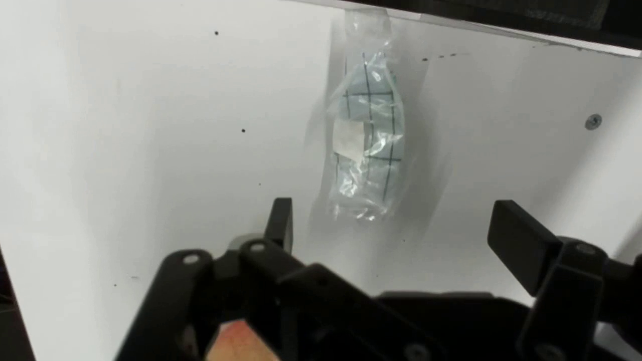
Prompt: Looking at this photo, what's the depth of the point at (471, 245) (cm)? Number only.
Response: 22.1

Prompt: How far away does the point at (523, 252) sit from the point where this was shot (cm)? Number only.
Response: 13.5

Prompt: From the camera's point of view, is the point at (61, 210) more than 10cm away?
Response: Yes

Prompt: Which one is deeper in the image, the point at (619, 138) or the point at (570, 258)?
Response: point at (619, 138)

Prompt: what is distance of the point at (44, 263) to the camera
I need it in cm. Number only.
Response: 20.9

